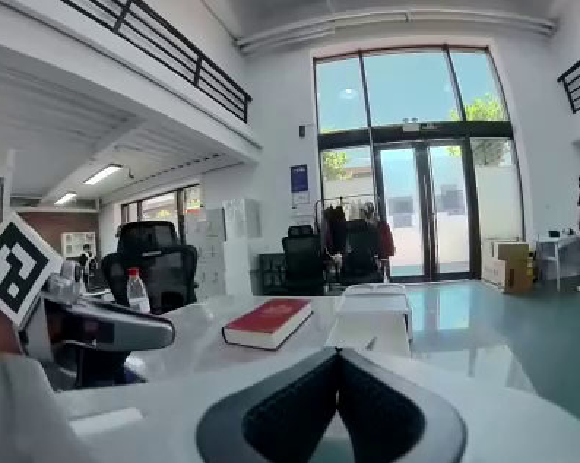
The box at pixel (374, 314) — depth?
[A] 30 cm
[B] 48 cm
Answer: B
Which is the closer of the two, the surface at (439, 212) or the surface at (349, 105)?
[A] the surface at (349, 105)
[B] the surface at (439, 212)
Answer: B
From the camera's point of view, how much farther is the surface at (368, 81) than the surface at (510, 218)?
[A] 174 cm
[B] 338 cm
[C] 89 cm
Answer: C
Give me the depth of the surface at (409, 114).
[A] 313 cm
[B] 663 cm
[C] 964 cm
[D] 456 cm
Answer: A
